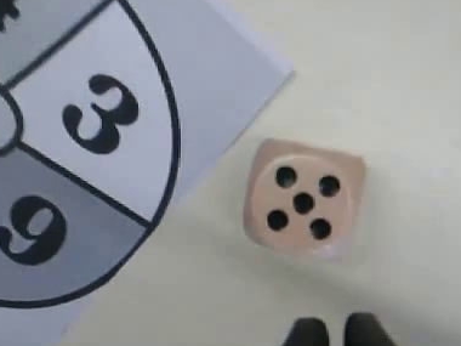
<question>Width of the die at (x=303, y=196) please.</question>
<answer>Roughly 2.9 cm.</answer>
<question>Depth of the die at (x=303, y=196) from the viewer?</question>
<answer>15.5 cm, roughly.</answer>
